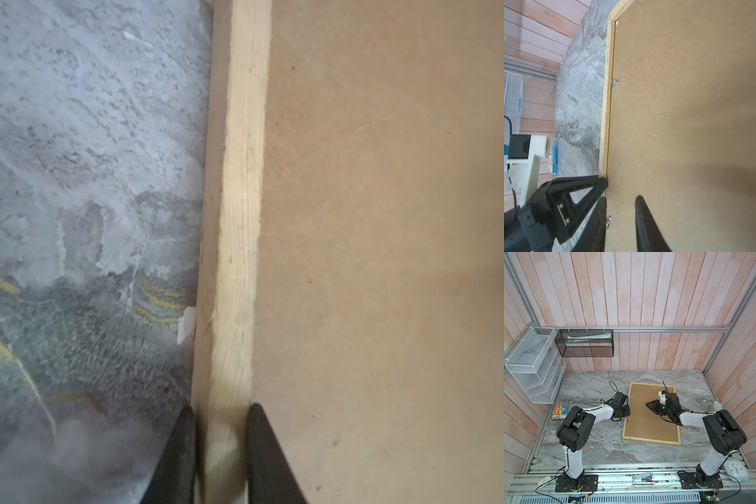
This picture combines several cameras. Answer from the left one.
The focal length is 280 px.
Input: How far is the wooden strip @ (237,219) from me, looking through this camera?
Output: 88 millimeters
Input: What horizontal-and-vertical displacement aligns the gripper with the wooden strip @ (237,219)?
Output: 6 millimeters to the right, then 59 millimeters up
